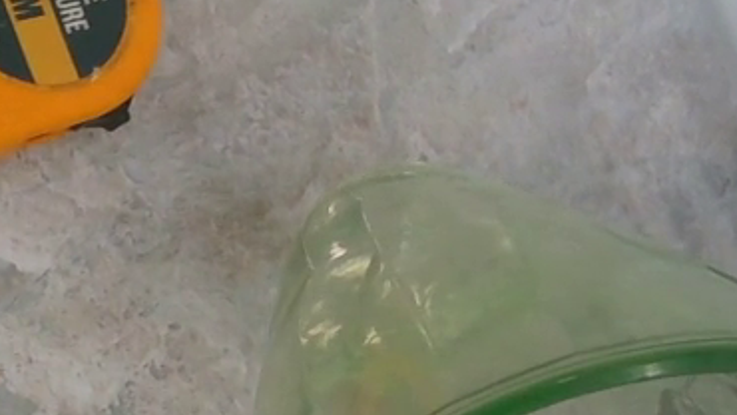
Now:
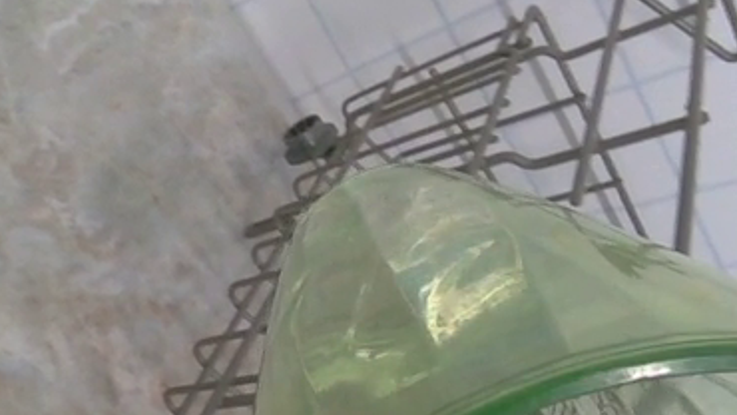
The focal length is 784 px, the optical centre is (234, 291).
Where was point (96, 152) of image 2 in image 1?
[483, 174]
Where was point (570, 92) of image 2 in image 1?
out of view
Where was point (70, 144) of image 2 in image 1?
[449, 161]
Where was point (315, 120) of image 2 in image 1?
out of view
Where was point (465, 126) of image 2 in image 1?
out of view
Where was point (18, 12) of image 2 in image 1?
out of view
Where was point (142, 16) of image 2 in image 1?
out of view
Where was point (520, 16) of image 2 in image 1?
out of view
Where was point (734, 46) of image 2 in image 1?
out of view
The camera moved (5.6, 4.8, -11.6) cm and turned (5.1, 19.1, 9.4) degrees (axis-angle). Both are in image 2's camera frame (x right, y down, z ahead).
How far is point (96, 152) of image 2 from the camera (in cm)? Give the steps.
Match in image 1: (483, 174)
Lens distortion: small
With the camera's turn undone = (483, 174) rotated by (-5.1, -19.1, -9.4) degrees = (198, 232)
Parallax in x = 198 - 96 = 102 px
Pixels from centre = 198 - 234 = -36 px
Depth = (focal length * move right - pixels from centre * move ahead) / parallax = (784 * 5.6 - (-36) * (-11.6)) / 102 = (4390.4 - 417.6) / 102 = 3972.8 / 102 = 38.9 cm
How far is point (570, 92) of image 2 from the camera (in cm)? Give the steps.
Match in image 1: out of view, so can't triangulate
Estimated depth ~ 46.3 cm
